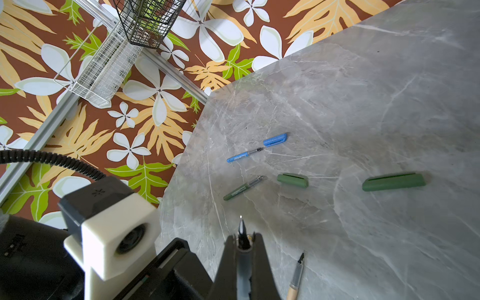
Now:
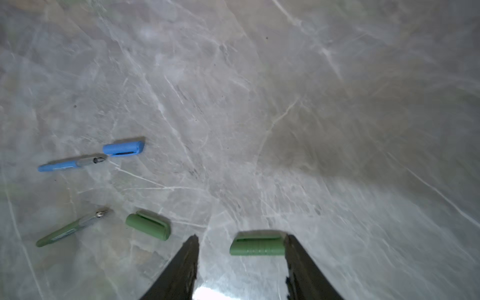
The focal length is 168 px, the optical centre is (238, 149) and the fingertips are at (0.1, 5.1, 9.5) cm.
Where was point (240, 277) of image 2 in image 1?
[375, 212]
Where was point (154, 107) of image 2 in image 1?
[293, 115]
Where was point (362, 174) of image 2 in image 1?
out of view
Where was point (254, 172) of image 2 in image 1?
[379, 133]
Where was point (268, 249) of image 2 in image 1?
[403, 182]
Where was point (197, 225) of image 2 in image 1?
[329, 177]
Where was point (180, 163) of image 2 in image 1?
[314, 141]
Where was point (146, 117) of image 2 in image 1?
[288, 121]
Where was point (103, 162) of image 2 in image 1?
[261, 151]
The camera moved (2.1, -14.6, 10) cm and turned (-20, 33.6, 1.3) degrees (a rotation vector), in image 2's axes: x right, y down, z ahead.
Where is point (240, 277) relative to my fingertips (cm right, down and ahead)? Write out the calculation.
Same point in image 1: (375, 212)
Lens distortion: small
Without the rotation = (375, 212) rotated by (20, -33.6, -1.3) degrees = (251, 141)
Parallax in y = 141 - 277 = -136 px
Pixels from centre = 141 - 149 = -8 px
Depth = (focal length * move down - pixels from centre * move ahead) / parallax = (168 * (-14.6) - (-8) * 10) / (-136) = (-2452.8 - (-80)) / (-136) = -2372.8 / (-136) = 17.4 cm
Right of the camera ≈ 0.1 cm
Down from the camera ≈ 12.4 cm
Offset = (right, down, depth) - fingertips = (0.1, 12.4, 17.4) - (0.1, 5.1, 9.5) = (0.0, 7.3, 7.9) cm
Would the fingertips close on that exact spot? no
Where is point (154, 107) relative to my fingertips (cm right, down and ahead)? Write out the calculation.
Same point in image 1: (293, 115)
Lens distortion: small
Without the rotation = (293, 115) rotated by (20, -33.6, -1.3) degrees = (189, 45)
Parallax in y = 45 - 107 = -62 px
Pixels from centre = 45 - 149 = -104 px
Depth = (focal length * move down - pixels from centre * move ahead) / parallax = (168 * (-14.6) - (-104) * 10) / (-62) = (-2452.8 - (-1040)) / (-62) = -1412.8 / (-62) = 22.8 cm
Right of the camera ≈ -11.5 cm
Down from the camera ≈ -5.3 cm
Offset = (right, down, depth) - fingertips = (-11.5, -5.3, 22.8) - (0.1, 5.1, 9.5) = (-11.6, -10.4, 13.3) cm
Would the fingertips close on that exact spot? no
